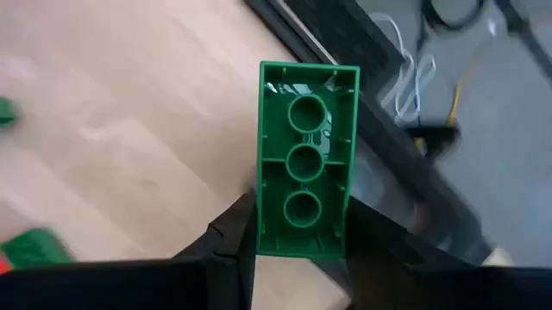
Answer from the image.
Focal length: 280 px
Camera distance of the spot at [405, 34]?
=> 304 millimeters
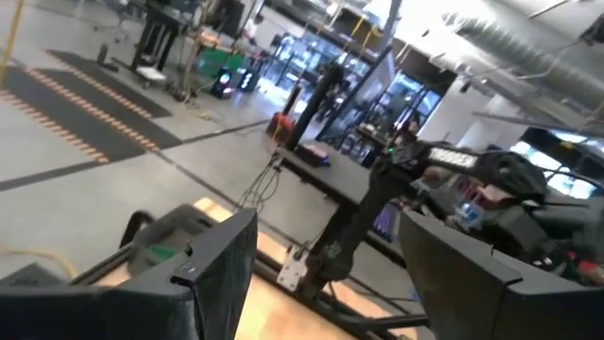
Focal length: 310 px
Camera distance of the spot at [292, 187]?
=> 3809 millimeters
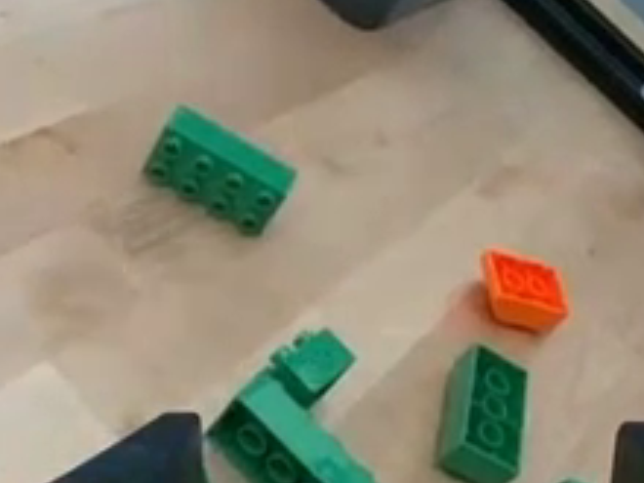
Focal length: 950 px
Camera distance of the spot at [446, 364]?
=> 472 millimeters
